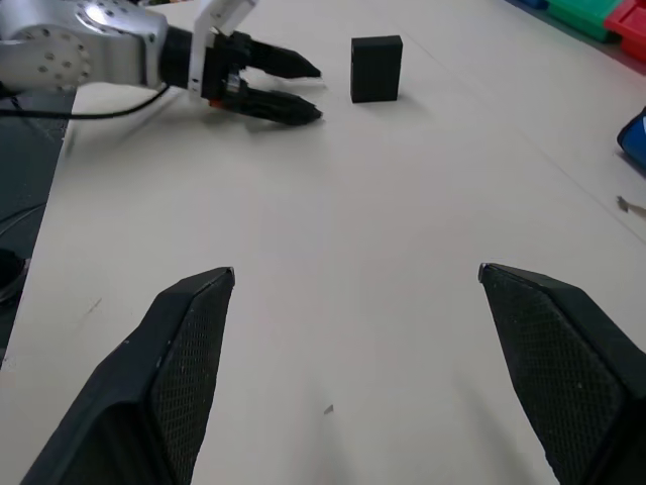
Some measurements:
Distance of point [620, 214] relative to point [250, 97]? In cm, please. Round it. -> 30 centimetres
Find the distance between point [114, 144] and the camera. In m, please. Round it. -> 0.36 metres
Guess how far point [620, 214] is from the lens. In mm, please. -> 273 millimetres
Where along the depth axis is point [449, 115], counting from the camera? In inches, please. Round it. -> 14 inches
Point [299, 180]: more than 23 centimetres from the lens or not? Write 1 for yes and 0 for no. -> 1
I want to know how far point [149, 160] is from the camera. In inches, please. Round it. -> 13 inches
